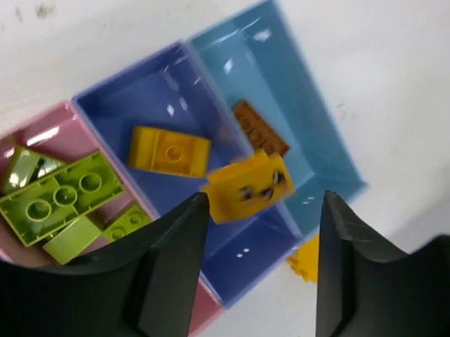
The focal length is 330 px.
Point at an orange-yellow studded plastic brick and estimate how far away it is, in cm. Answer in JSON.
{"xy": [159, 151], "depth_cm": 24.7}
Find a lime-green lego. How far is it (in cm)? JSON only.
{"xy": [43, 207], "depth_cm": 20.1}
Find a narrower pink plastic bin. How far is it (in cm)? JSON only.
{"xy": [56, 132], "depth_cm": 23.5}
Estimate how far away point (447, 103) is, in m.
0.42
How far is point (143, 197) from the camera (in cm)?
20.1
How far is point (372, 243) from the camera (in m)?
0.08
